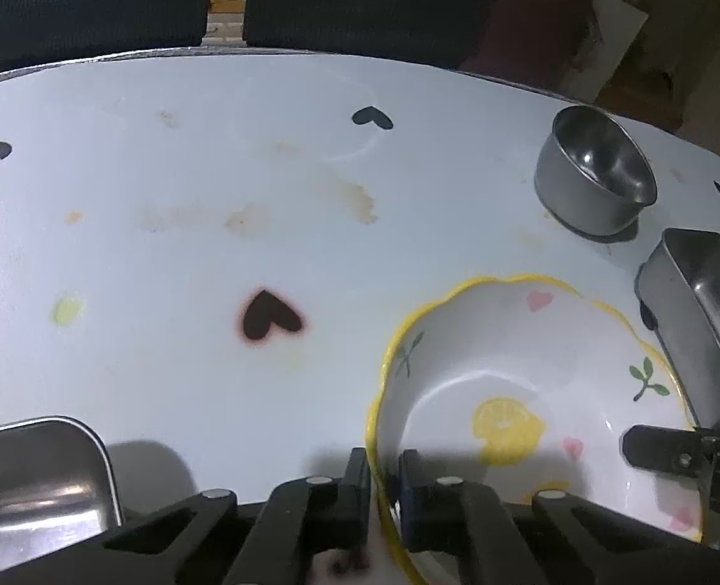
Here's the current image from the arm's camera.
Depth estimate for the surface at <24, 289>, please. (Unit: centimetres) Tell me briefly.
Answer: That's 18.4 cm.
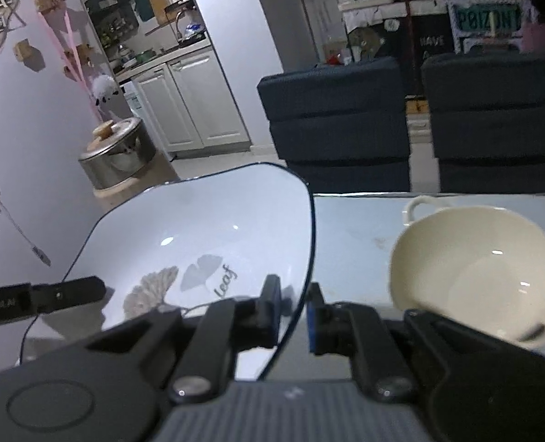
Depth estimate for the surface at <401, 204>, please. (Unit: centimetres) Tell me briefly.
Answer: That's 46.2 cm.
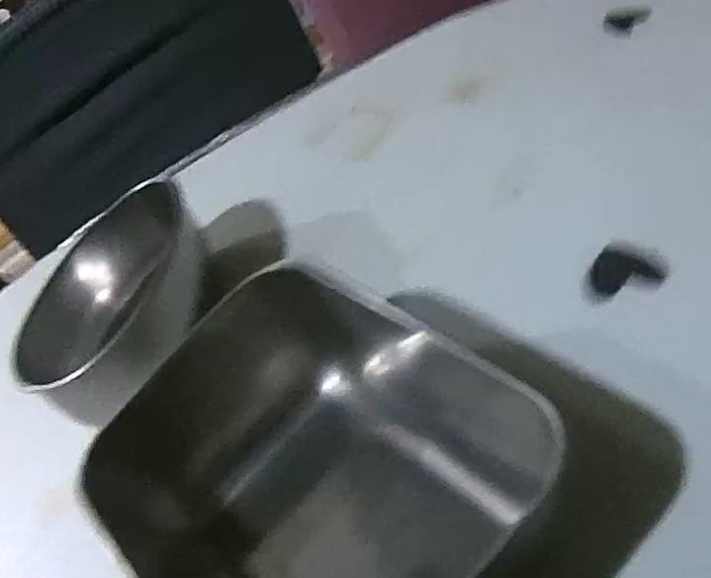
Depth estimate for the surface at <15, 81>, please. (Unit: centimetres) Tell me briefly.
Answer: That's 67.2 cm.
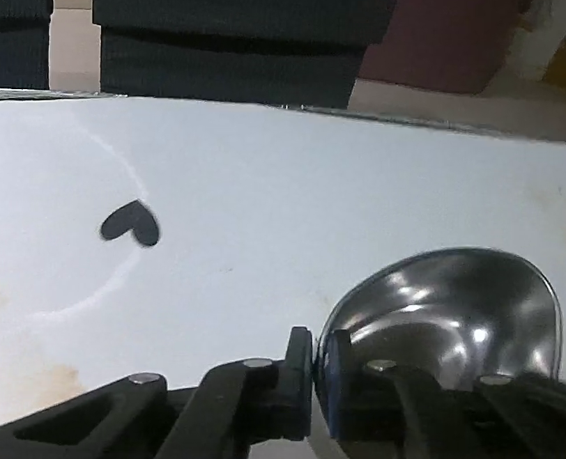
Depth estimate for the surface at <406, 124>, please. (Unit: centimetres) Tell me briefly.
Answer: That's 32.2 cm.
